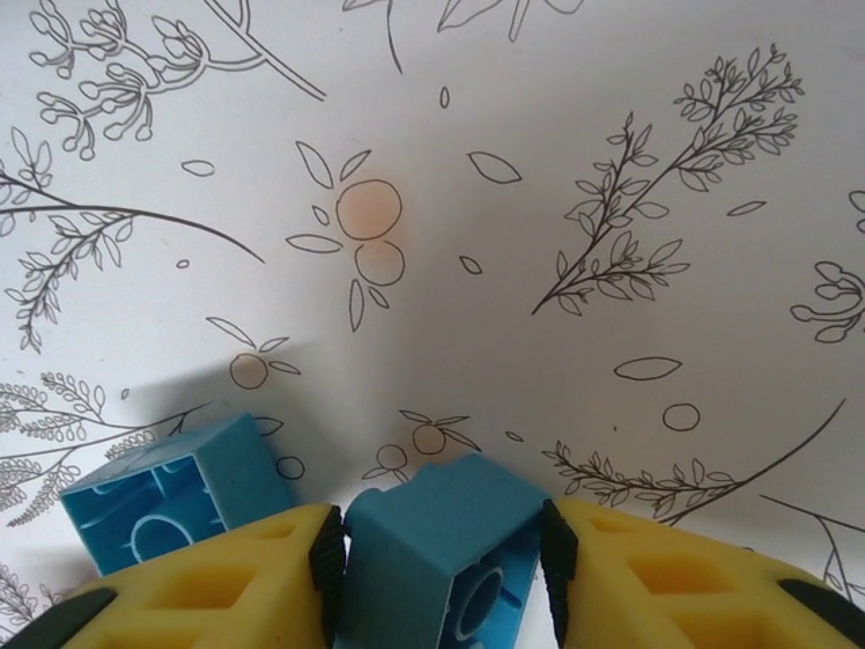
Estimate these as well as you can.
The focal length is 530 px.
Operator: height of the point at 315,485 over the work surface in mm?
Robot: 0
